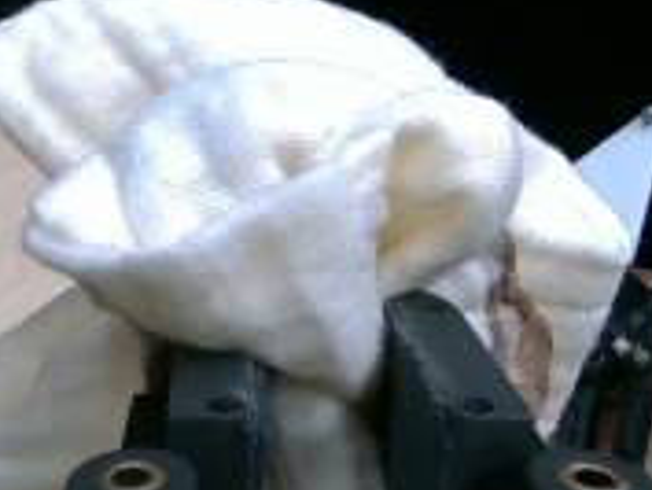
Report the point-to-point distance between pixel 543,267 and the cloth at 274,208. (in millimetres) -> 47
Report the depth value at the cloth at 274,208. (in millimetres) -> 86
Depth reading at pixel 524,366 (millimetres)? -> 122
I want to know how far pixel 145,60 is from the camera. (in millimetres) -> 106
